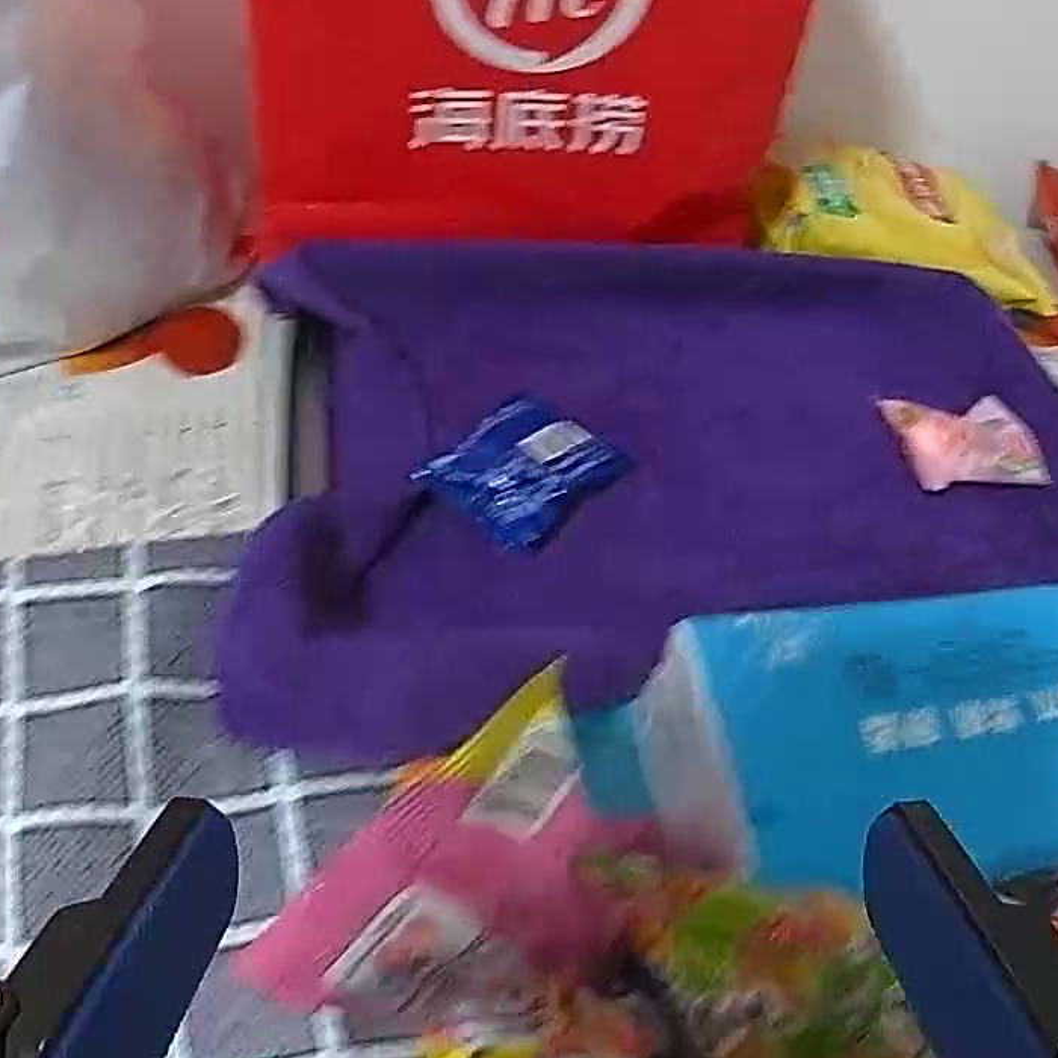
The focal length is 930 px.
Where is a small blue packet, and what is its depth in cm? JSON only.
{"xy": [529, 464], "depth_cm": 32.0}
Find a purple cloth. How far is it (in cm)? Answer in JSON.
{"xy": [697, 342], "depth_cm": 40.7}
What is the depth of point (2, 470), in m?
0.316
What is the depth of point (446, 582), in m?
0.303
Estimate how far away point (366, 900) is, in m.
0.177
